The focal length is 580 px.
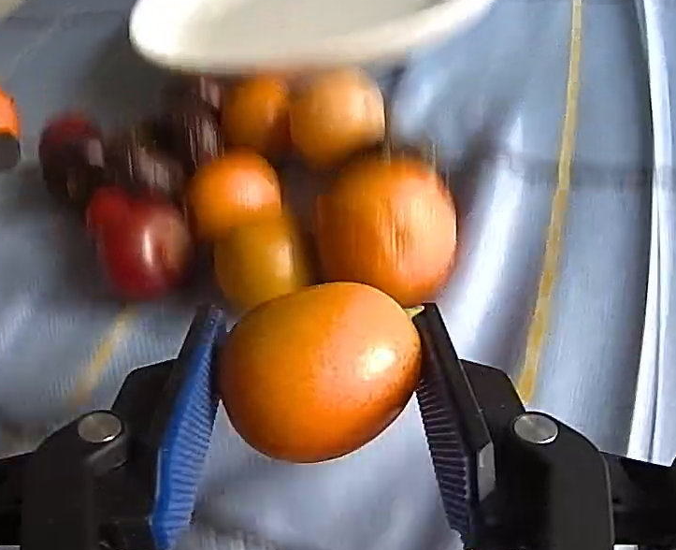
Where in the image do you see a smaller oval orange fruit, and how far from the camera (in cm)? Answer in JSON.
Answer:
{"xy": [318, 369], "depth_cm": 10.1}

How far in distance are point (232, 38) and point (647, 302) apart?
295 millimetres

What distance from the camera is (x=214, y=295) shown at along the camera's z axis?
0.22 meters

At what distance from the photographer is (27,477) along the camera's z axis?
65mm

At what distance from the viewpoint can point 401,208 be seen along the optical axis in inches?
7.32

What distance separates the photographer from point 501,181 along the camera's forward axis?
0.22m

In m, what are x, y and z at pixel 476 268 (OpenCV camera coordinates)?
(0.049, -0.001, 0.201)

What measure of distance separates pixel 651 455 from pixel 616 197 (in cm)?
10.2

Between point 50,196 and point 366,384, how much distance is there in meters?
0.26

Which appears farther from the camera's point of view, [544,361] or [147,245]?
[147,245]

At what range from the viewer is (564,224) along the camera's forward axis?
20.2 cm

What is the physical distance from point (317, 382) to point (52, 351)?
16.8 centimetres

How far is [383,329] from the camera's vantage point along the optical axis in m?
0.11

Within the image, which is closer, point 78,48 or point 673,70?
point 673,70

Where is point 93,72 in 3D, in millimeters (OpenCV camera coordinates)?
(-184, -146, 384)

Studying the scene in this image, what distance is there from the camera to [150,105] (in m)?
0.33

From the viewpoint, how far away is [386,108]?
0.889ft

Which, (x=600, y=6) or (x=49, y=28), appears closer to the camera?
(x=600, y=6)
